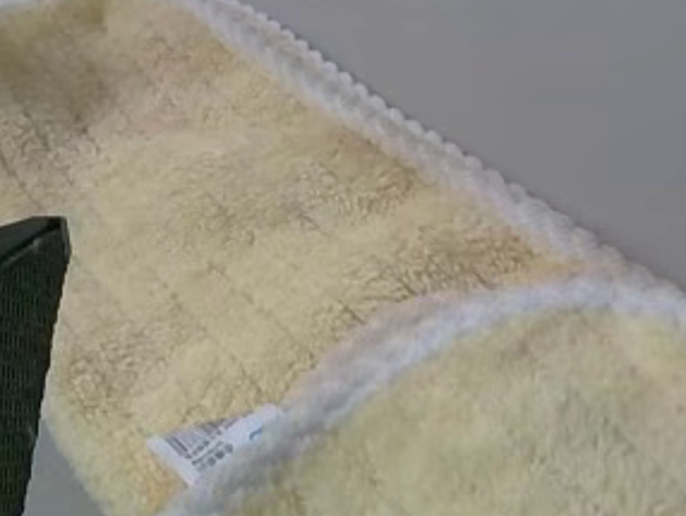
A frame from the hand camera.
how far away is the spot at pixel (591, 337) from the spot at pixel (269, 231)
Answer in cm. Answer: 7.9 cm
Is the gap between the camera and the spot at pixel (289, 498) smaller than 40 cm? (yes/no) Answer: yes
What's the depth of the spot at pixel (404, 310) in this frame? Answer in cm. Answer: 20.2 cm
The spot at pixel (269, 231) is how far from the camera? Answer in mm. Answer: 227 mm
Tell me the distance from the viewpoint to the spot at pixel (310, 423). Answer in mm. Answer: 192 mm
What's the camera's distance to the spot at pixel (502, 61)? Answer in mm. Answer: 249 mm
